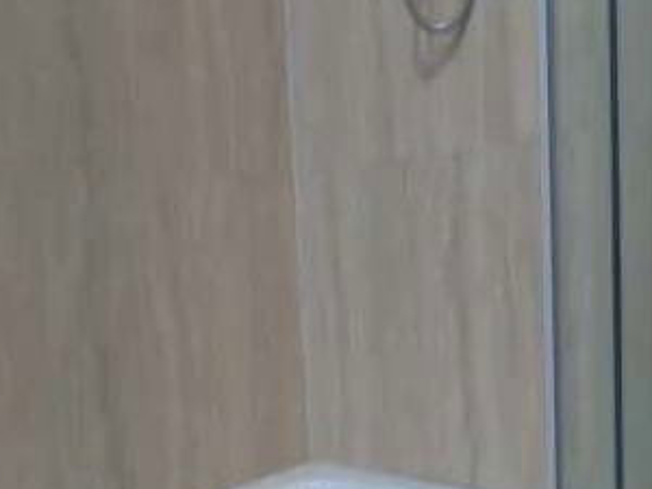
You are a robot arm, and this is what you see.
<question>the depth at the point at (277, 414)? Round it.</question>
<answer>Roughly 138cm</answer>
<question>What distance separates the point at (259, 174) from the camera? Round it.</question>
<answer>Roughly 138cm</answer>
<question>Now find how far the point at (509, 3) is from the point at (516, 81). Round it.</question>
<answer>Roughly 9cm</answer>
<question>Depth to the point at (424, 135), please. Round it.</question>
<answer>Roughly 122cm</answer>
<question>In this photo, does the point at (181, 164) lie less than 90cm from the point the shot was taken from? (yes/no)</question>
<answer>No</answer>
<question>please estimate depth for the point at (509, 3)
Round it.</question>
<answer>Roughly 110cm</answer>
